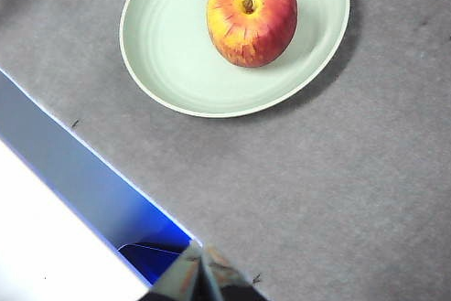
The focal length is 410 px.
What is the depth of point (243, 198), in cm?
33.0
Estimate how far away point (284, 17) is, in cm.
30.5
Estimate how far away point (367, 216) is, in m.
0.304
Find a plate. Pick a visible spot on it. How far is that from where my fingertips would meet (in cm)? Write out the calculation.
Where the fingertips would meet: at (200, 254), depth ≈ 13.4 cm
Plate: at (177, 48), depth ≈ 38.9 cm
Forward = object depth − fingertip depth = 38.9 − 13.4 = 25.5 cm
Right of the fingertips ≈ -2.3 cm
Down from the fingertips ≈ -14.5 cm
Total distance = √(forward² + right² + down²) = √(25.5² + (-2.3)² + (-14.5)²) = 29.4 cm
